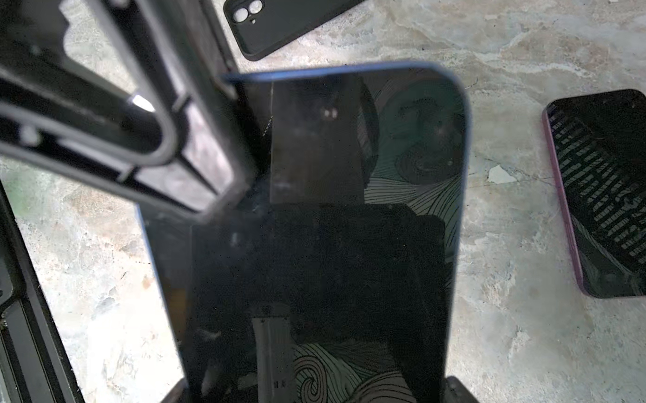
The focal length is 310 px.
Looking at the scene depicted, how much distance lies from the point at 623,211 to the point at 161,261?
0.995ft

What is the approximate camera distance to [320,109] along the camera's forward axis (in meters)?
0.062

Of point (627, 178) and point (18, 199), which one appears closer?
point (627, 178)

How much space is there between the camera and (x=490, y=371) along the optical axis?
0.743ft

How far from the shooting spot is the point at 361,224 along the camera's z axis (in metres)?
0.070

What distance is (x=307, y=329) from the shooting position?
76 millimetres

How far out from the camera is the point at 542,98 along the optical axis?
0.272 m

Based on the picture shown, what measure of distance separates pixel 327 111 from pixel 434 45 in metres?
0.284

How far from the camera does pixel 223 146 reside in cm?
5.4

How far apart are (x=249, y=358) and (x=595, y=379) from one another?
0.261 m

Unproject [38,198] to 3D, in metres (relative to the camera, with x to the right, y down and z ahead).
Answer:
(-0.303, -0.003, 0.328)

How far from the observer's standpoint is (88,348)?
0.277m

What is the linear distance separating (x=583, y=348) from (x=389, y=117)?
0.259m

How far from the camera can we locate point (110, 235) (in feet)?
0.994

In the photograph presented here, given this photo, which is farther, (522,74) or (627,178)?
(522,74)

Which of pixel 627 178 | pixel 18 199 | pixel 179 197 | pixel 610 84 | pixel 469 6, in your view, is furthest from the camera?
pixel 18 199

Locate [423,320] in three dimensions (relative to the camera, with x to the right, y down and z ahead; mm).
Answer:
(25, 28, 78)

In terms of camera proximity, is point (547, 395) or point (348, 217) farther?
point (547, 395)

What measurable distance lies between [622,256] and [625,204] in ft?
0.120

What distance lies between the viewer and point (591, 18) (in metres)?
0.284

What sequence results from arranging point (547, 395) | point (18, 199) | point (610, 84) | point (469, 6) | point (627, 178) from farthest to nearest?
point (18, 199), point (469, 6), point (610, 84), point (627, 178), point (547, 395)

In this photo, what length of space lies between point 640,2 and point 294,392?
40.0 cm

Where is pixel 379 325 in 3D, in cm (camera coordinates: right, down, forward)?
(1.4, 2.9, 7.7)
